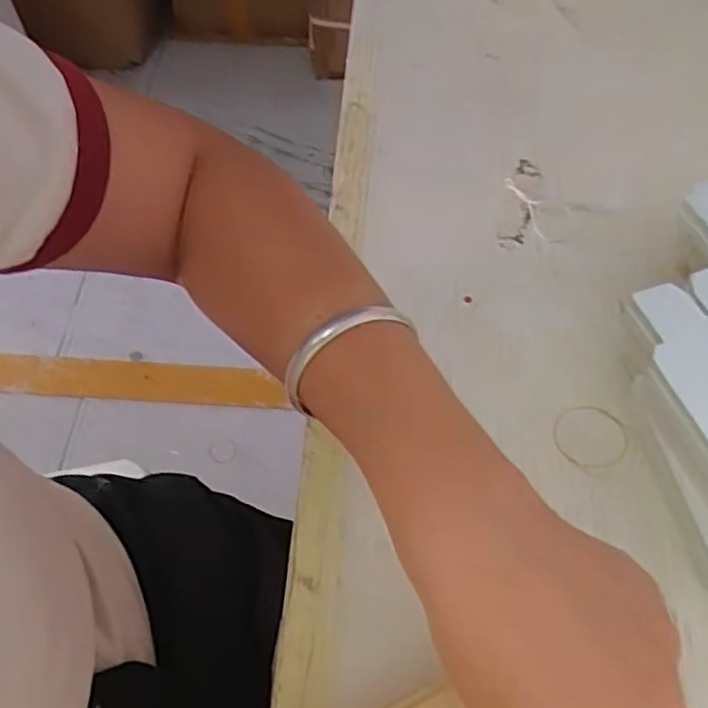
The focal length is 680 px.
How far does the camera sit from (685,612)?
11.39 inches

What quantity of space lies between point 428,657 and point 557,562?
0.103 metres

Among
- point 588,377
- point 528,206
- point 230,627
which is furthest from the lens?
point 230,627

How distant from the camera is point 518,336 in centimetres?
37.1

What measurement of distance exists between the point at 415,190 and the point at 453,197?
0.086 feet

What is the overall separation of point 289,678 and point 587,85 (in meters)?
0.502

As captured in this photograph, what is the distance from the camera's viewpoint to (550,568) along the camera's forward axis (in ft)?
0.658

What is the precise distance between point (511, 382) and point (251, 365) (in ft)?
3.073

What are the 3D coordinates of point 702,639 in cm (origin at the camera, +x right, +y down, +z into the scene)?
(14.6, 11.9, 28.2)

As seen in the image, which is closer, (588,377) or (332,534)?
(332,534)

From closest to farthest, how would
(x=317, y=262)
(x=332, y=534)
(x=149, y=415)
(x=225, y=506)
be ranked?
1. (x=317, y=262)
2. (x=332, y=534)
3. (x=225, y=506)
4. (x=149, y=415)

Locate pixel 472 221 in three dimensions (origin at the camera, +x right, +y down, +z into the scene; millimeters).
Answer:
(71, -80, 413)

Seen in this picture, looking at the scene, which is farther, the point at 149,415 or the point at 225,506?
the point at 149,415

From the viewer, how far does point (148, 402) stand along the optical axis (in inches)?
45.56

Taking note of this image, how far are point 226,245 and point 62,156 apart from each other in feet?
0.234

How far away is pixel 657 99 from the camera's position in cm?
57.9

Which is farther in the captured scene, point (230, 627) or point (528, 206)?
point (230, 627)

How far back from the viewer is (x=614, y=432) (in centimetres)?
33.1

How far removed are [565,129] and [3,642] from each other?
54.9 cm

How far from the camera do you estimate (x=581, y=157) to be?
0.612 meters

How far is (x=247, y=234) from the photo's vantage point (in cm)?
28.4

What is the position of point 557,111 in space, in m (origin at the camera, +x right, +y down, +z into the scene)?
(0.170, -0.202, 0.574)

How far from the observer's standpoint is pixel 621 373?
0.344 m
